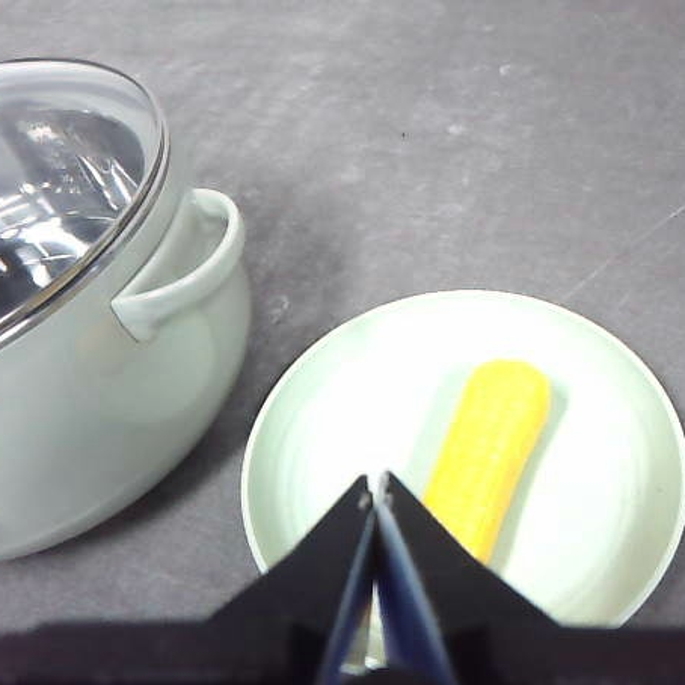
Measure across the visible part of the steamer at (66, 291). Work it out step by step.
Physical size ≈ 25.0 cm
Endpoints: (66, 61), (66, 539)
Size in pixels = 539 − 61 = 478 px
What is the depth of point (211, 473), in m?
0.356
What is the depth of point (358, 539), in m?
0.103
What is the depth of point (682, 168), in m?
0.440
